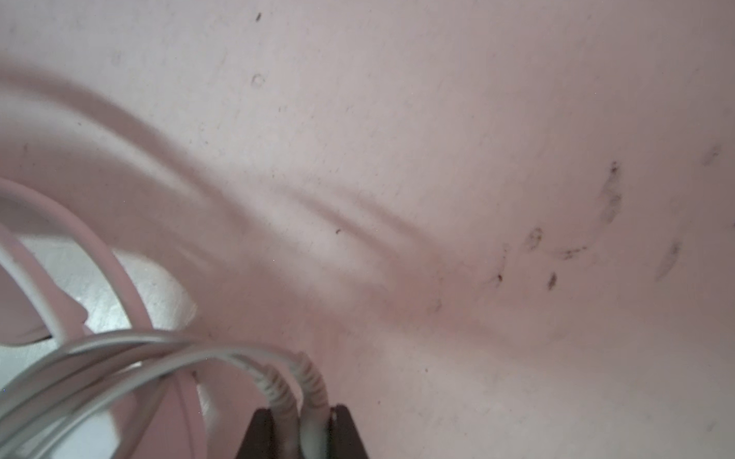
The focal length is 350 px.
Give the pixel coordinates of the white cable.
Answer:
[147,343]

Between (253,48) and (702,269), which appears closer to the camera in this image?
(253,48)

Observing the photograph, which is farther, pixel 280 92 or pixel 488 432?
pixel 488 432

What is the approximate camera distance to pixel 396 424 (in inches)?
5.22

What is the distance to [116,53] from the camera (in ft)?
0.34

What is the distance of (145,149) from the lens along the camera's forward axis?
0.11 metres

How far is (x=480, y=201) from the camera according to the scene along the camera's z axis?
0.12 meters

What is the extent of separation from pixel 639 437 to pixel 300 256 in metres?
0.13

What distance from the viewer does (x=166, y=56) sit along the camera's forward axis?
0.342 ft

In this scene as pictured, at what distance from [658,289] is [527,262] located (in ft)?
0.13

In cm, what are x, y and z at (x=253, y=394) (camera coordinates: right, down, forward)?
(-4.4, 5.9, 12.7)

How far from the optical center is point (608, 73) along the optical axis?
0.389 ft

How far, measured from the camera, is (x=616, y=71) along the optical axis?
0.390 feet

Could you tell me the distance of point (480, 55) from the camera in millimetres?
114

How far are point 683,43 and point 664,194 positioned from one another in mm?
41

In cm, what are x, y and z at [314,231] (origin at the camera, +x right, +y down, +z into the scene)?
(-1.9, 0.1, 11.8)

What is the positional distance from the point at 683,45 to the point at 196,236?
0.520 ft
